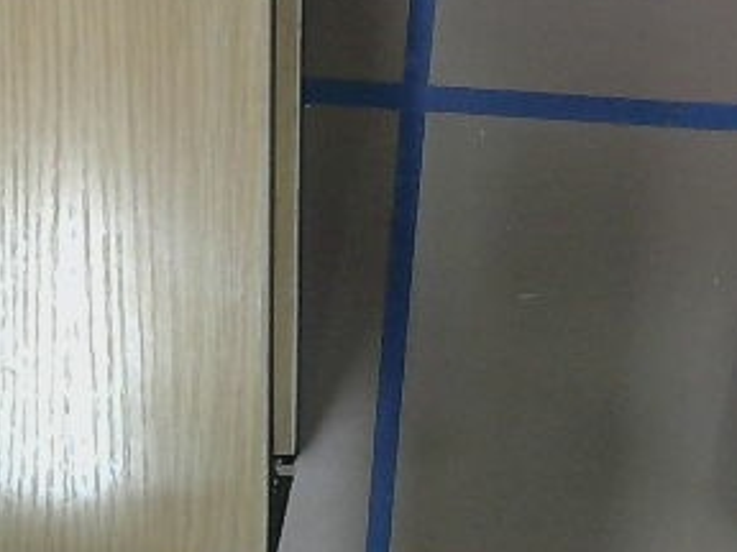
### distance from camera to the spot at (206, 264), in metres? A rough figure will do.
around 0.44 m

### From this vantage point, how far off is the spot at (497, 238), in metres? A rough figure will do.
around 0.47 m

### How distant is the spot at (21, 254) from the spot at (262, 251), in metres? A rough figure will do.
around 0.09 m

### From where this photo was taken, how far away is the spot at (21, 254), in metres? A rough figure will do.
around 0.42 m

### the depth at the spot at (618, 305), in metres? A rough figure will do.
around 0.47 m

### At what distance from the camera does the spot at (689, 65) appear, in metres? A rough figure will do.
around 0.47 m

